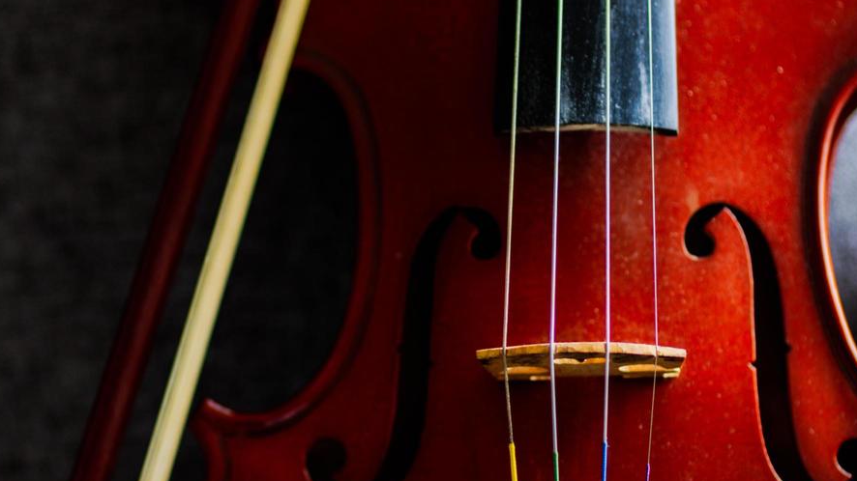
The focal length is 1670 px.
[request] depth from camera for the violin bridge
Report lengths in cm.
[reply] 35.3 cm
[request] Depth of the violin f-hole at x=778, y=371 from the viewer (cm)?
[reply] 36.7 cm
[request] Determine whether the spot at pixel x=52, y=24 is positioned farther from the camera than the spot at pixel x=775, y=322. (yes/no)
[reply] yes
[request] Find the distance between the spot at pixel x=517, y=90 and the camera. Report lengths in cm.
[reply] 37.9 cm
[request] Find out if the spot at pixel x=619, y=322 is farther than 20 cm from the camera
(yes/no)
[reply] yes
